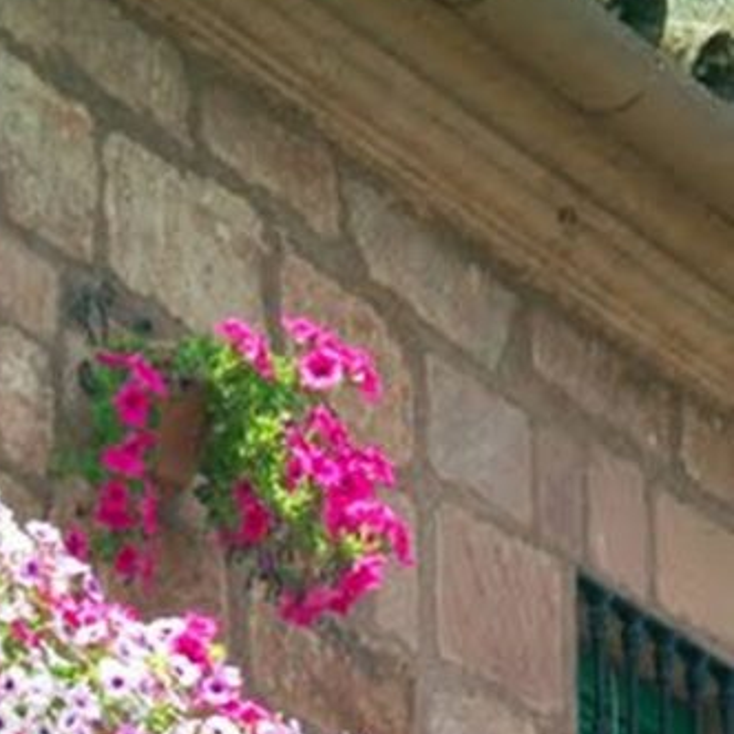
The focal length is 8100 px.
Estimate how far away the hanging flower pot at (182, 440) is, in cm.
1350.7
